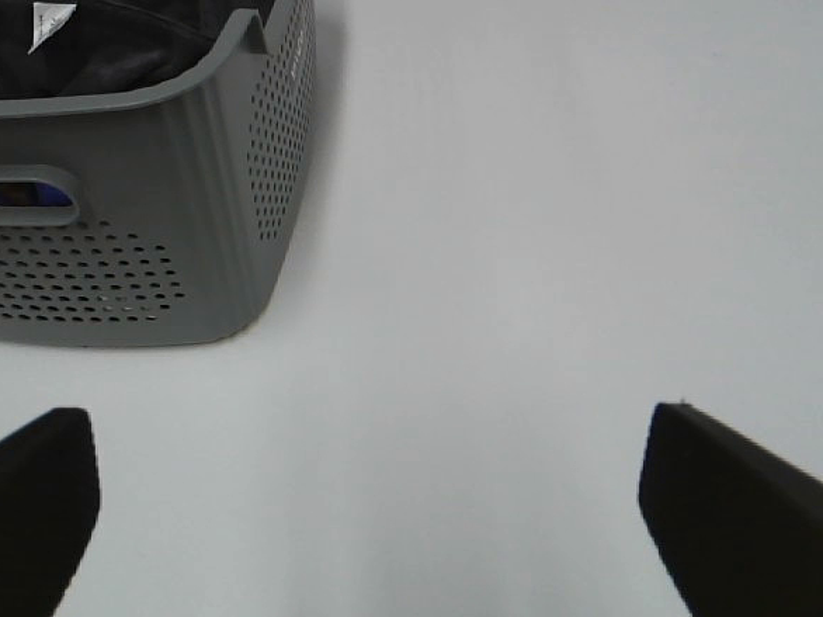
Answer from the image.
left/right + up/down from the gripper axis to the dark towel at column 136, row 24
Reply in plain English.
Move 141mm left and 63mm up to align with the dark towel at column 136, row 24.

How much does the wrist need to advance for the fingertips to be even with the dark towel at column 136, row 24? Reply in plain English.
Something like 364mm.

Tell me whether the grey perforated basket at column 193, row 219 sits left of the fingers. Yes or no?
Yes.

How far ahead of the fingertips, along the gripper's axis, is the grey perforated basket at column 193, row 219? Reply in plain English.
About 223mm, forward only.

